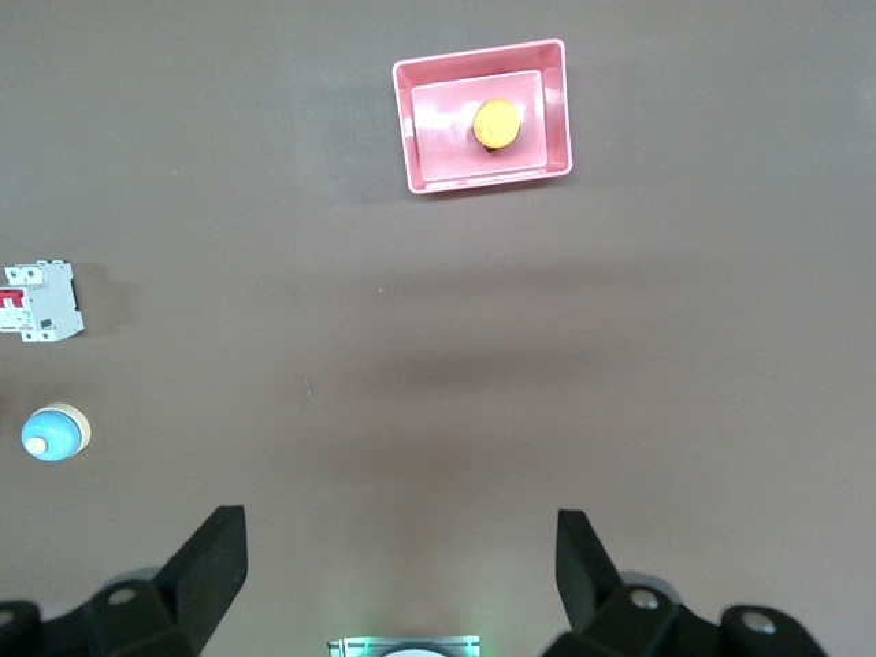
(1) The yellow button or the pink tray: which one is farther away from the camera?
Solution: The pink tray.
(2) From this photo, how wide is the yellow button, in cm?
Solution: Roughly 3.8cm.
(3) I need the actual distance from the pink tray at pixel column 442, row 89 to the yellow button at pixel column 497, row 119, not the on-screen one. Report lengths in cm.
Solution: Roughly 10.0cm.
